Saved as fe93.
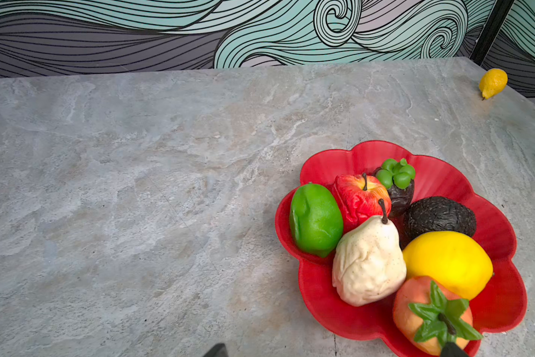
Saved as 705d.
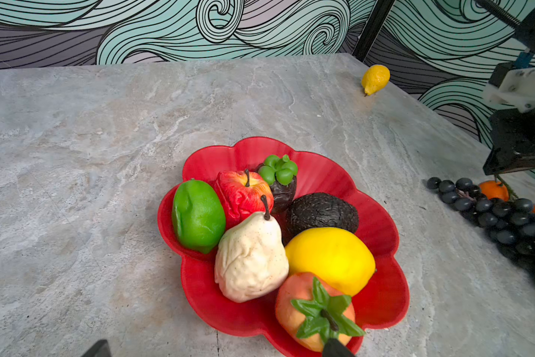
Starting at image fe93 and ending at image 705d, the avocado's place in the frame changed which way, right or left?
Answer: Left
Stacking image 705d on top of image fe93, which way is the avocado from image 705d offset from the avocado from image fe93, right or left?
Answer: Left
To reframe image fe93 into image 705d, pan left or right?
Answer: Right
